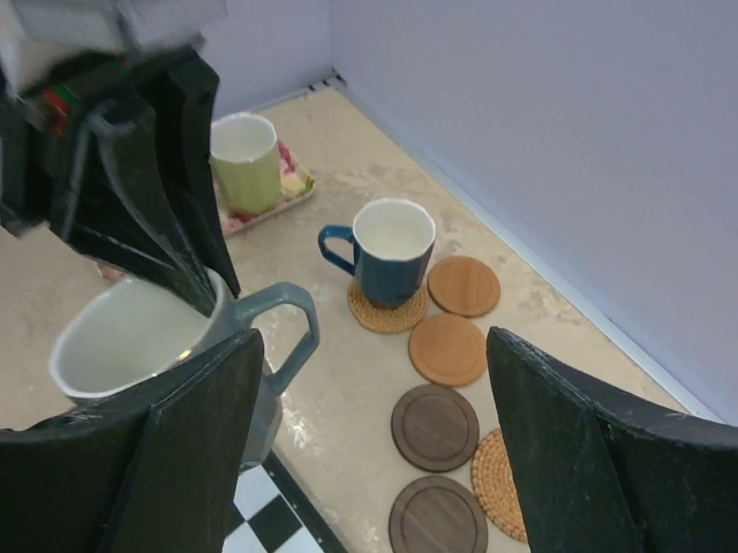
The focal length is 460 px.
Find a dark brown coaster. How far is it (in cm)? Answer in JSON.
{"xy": [434, 421], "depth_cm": 46.5}
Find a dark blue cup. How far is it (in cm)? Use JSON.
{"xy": [390, 235], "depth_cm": 49.3}
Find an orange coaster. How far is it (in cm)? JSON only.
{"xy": [446, 342], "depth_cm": 51.6}
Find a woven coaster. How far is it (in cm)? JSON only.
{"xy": [492, 484], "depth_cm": 43.5}
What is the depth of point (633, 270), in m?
0.515
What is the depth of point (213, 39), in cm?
68.0
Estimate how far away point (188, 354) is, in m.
0.191
